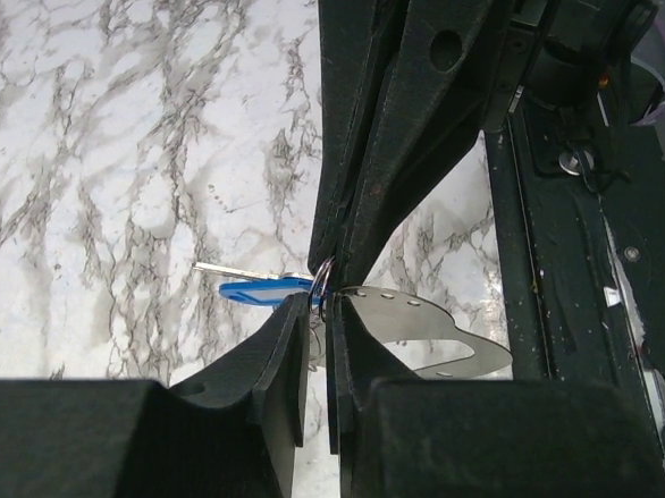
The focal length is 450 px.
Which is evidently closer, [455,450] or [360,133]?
[455,450]

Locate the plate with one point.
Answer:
(420, 319)

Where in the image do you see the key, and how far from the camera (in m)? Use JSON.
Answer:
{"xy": [235, 269], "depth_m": 0.403}

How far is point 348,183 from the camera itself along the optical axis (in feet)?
0.440

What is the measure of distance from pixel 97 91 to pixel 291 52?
243mm

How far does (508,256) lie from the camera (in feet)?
1.255

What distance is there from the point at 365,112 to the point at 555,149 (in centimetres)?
35.9

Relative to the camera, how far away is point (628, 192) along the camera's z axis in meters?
0.388

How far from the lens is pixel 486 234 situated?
39.1 centimetres

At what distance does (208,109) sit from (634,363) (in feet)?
1.560

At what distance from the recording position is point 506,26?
11.9cm

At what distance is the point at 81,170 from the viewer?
19.16 inches

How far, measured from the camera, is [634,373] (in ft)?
1.065

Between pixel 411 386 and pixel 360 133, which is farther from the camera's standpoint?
pixel 360 133

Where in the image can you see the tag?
(262,292)

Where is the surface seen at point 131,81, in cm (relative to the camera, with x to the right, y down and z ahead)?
(-24.7, -20.6, 54.4)

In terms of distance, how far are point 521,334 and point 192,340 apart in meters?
0.272

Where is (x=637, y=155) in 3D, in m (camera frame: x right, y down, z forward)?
(0.282, -0.086, 0.403)

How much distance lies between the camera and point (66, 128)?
0.520 meters

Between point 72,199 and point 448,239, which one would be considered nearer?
point 448,239
